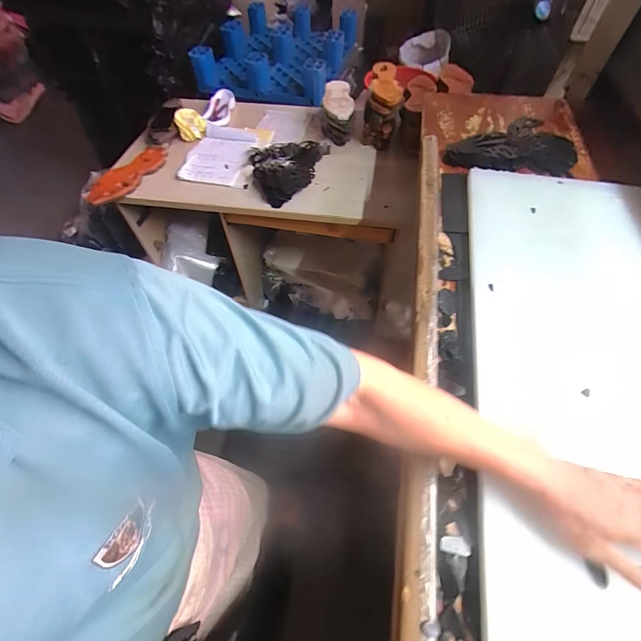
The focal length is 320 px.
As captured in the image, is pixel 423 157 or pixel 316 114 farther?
pixel 316 114

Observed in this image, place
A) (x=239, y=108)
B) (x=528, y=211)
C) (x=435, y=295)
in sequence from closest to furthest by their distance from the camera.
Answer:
(x=435, y=295) < (x=528, y=211) < (x=239, y=108)

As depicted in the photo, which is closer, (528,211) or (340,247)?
(528,211)

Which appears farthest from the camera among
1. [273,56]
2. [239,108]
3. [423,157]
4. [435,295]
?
[273,56]

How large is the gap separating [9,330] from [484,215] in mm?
744

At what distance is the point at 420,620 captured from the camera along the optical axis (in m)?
0.329

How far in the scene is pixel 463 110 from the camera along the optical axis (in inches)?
35.24

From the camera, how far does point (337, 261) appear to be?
5.718ft

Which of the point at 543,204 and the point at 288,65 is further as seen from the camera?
the point at 288,65

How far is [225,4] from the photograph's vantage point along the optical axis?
2.064m

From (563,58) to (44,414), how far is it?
2.574m

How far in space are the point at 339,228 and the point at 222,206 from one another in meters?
0.372

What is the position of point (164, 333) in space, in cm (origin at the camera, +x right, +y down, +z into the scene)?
(-9.1, 0.7, 18.9)

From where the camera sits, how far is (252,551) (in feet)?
1.892

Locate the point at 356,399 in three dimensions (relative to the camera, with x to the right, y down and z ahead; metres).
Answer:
(0.035, 0.077, 0.320)

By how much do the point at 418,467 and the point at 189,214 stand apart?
1.030 meters

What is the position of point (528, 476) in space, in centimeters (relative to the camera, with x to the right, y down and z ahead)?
(20.8, 15.5, 32.3)

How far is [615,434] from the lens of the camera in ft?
1.833

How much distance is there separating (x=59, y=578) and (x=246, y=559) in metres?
0.471

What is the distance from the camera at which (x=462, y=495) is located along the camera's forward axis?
0.407m

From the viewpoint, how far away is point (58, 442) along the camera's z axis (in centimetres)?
16.5

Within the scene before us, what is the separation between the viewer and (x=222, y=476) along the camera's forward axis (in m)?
0.531

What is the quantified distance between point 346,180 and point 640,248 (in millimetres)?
757
